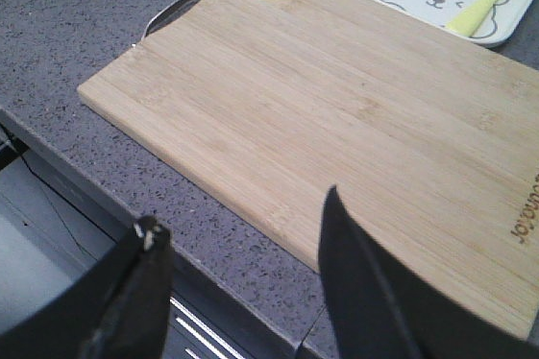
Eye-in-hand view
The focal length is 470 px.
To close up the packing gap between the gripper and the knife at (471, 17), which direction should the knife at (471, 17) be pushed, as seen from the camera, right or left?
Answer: Left.
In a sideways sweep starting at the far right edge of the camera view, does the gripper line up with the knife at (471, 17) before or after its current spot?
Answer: Before.
